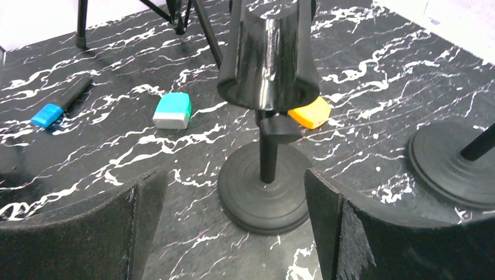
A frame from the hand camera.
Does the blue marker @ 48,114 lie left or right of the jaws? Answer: left
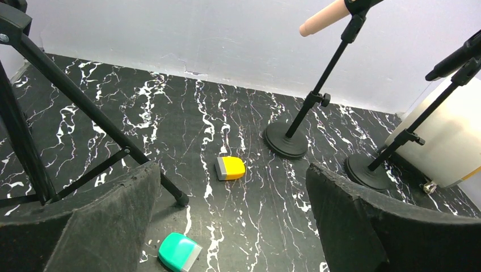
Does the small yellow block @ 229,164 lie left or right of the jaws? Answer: left
